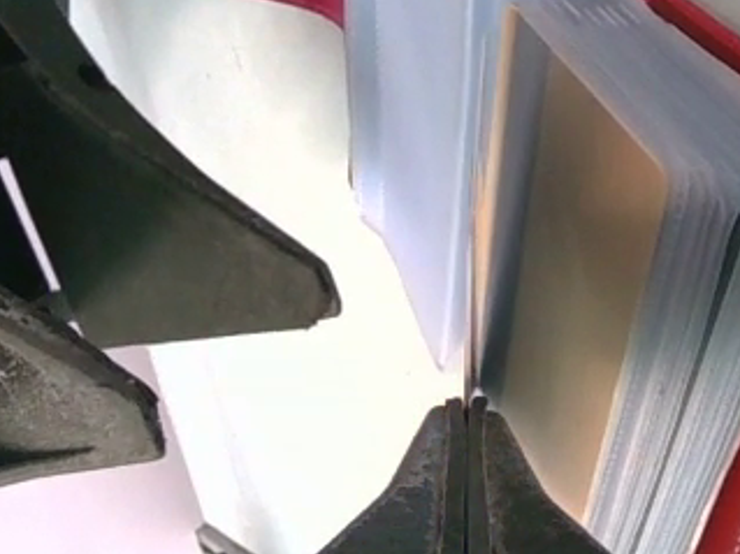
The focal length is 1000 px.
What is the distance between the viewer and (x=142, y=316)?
247mm

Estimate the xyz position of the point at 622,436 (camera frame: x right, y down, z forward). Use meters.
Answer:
(0.041, 0.026, 0.156)

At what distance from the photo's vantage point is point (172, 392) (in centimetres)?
77.5

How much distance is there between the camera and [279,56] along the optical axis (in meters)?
0.326

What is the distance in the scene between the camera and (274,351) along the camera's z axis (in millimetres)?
443

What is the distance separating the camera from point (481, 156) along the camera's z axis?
184 millimetres

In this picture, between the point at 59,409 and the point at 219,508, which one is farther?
the point at 219,508

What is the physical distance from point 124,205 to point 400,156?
0.209ft

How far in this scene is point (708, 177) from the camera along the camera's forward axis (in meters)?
0.123

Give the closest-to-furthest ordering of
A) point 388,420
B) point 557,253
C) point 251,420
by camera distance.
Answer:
point 557,253
point 388,420
point 251,420

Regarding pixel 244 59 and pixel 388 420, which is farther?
pixel 244 59

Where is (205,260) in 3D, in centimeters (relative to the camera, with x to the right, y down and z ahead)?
(-3.6, -0.3, 23.0)

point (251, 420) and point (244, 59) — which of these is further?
point (251, 420)

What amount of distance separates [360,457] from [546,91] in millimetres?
237

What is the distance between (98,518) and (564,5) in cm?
76.9

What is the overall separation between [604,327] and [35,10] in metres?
0.161

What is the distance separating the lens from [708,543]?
0.535ft

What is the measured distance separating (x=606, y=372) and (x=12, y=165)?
0.524 feet

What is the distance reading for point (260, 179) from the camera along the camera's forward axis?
1.261 feet

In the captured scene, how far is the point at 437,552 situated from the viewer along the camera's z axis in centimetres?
8.9

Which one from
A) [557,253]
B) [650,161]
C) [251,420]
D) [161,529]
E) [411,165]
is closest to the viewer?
[650,161]

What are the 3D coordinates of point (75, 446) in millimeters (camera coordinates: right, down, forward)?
(-51, 30, 179)

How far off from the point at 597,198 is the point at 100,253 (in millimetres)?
139
